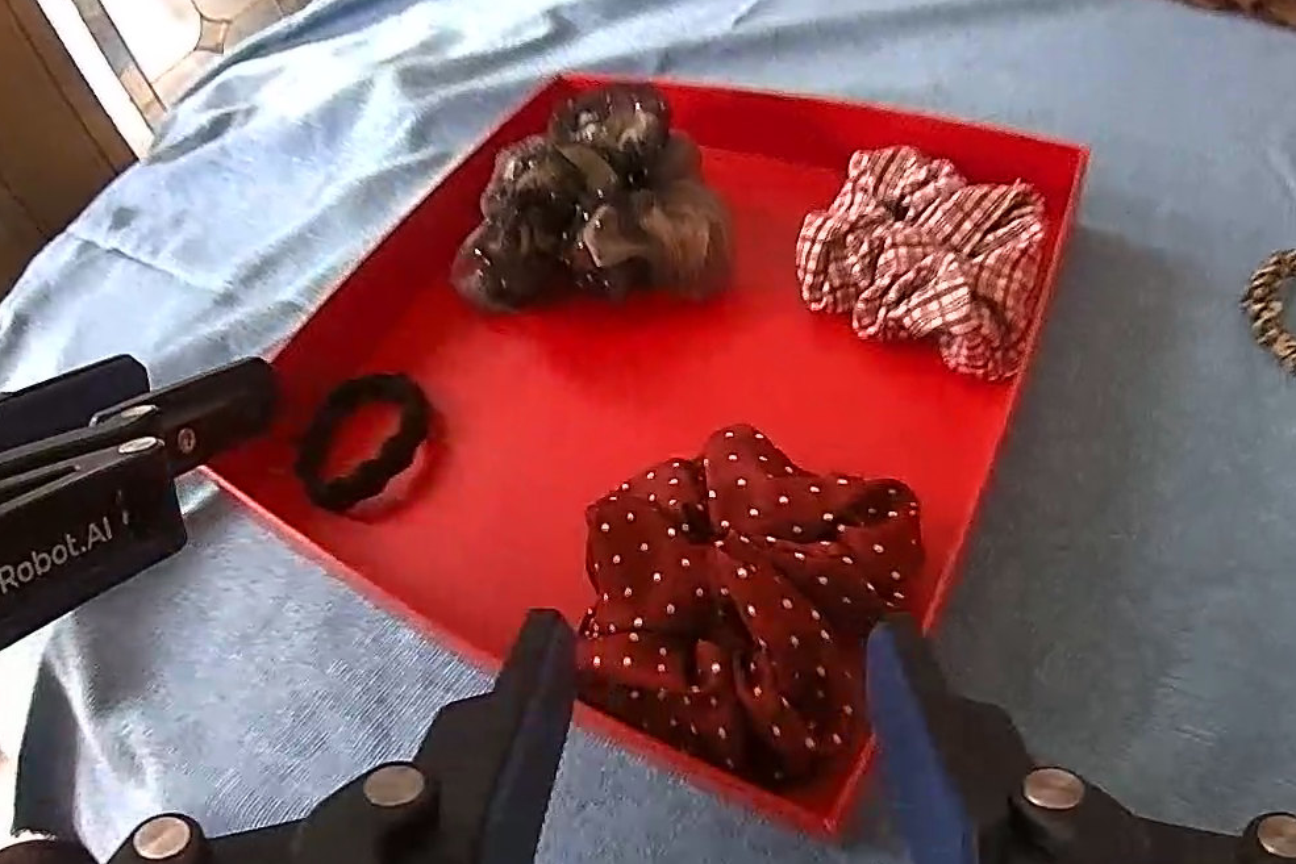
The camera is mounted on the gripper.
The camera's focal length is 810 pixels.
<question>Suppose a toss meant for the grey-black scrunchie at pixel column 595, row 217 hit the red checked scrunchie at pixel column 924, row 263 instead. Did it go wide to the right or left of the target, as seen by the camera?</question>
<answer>Right</answer>
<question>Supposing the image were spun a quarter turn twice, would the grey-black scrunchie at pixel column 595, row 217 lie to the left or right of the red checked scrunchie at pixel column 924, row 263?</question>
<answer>Right</answer>
